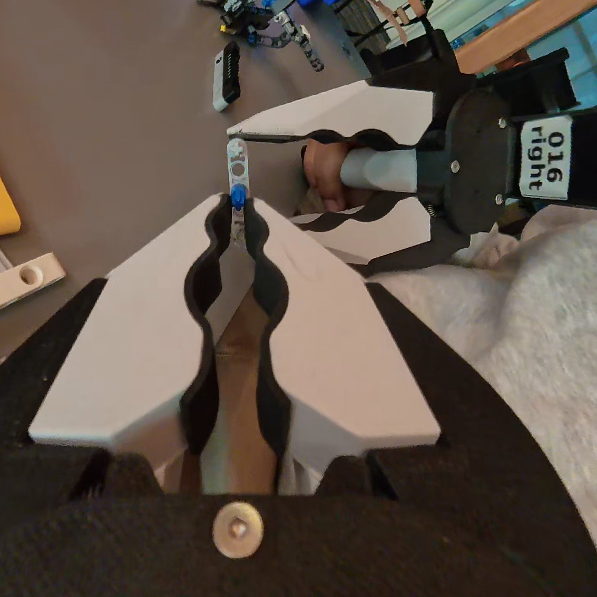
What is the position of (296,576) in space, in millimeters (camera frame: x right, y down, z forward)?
(-1, 30, 52)

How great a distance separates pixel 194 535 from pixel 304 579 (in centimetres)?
1.3

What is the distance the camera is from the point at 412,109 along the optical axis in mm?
192

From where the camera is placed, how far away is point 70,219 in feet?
0.438

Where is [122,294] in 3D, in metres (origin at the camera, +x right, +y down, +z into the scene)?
(-0.038, -0.001, 0.088)

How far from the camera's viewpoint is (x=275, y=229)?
113 millimetres

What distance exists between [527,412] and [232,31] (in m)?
0.291

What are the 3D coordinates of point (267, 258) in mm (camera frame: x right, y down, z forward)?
(-8, -10, 103)

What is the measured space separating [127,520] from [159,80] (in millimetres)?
208

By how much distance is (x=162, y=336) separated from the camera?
8.0 cm

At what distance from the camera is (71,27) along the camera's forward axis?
16.0cm

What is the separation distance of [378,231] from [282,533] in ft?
0.523

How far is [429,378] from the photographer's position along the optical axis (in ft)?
0.262

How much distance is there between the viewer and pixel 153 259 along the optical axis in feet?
0.320

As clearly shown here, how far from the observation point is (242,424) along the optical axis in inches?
6.95

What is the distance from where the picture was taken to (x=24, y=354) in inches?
2.89
